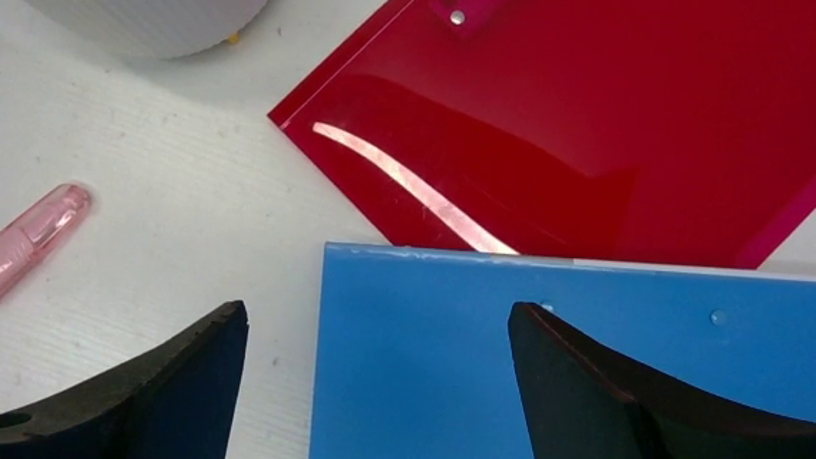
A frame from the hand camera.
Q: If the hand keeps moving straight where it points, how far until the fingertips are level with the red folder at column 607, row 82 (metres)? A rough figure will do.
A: About 0.18 m, forward only.
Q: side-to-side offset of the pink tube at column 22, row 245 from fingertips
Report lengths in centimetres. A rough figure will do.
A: Something like 19 cm left.
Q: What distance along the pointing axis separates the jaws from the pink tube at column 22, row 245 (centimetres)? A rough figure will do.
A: Estimated 12 cm.
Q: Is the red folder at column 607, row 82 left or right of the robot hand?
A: Going by the photo, right.
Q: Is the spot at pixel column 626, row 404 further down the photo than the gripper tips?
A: Yes.
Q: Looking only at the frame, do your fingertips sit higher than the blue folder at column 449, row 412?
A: Yes.
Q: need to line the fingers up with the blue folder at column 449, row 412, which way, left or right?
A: Right.
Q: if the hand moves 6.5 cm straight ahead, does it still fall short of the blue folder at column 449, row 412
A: no
